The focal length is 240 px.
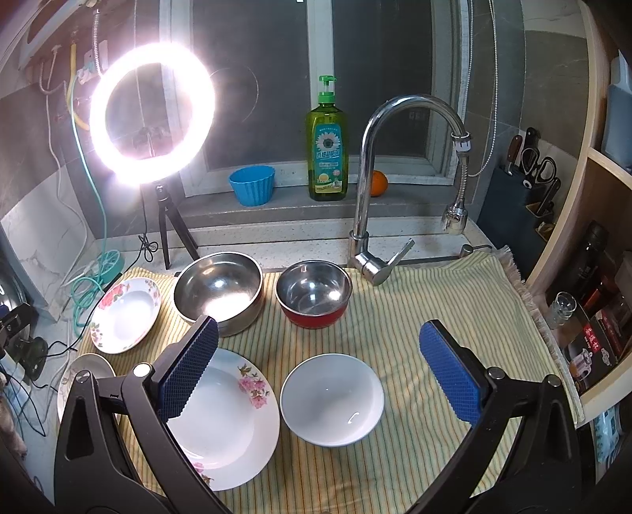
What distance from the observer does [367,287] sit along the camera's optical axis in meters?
0.412

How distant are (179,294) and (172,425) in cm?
19.8

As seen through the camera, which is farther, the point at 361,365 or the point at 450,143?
the point at 450,143

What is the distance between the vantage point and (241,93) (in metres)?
0.487

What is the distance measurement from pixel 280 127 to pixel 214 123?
0.173 meters

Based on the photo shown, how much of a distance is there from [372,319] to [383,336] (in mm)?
34

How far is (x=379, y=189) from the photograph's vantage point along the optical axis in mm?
548

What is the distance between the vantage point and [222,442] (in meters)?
0.209

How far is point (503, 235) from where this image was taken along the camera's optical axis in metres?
0.457

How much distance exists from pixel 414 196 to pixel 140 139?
634mm

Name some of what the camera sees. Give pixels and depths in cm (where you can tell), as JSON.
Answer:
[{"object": "big steel bowl", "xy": [219, 291], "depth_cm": 37.0}, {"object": "ring light", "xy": [152, 113]}, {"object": "faucet", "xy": [368, 166], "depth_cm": 33.7}, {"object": "small white bowl", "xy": [332, 399], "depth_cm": 25.4}, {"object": "red steel bowl", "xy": [314, 295], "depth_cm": 38.2}, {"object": "yellow striped cloth", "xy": [415, 316], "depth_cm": 36.0}]

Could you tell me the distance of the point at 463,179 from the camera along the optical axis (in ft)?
1.169

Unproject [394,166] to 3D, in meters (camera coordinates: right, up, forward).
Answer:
(0.220, 0.236, 0.642)

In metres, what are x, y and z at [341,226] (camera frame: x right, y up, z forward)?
(0.057, 0.054, 0.568)

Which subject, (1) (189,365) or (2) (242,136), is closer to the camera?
(1) (189,365)

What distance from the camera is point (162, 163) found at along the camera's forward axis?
1.179 ft

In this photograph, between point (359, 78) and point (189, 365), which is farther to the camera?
point (359, 78)

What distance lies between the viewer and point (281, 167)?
0.604m
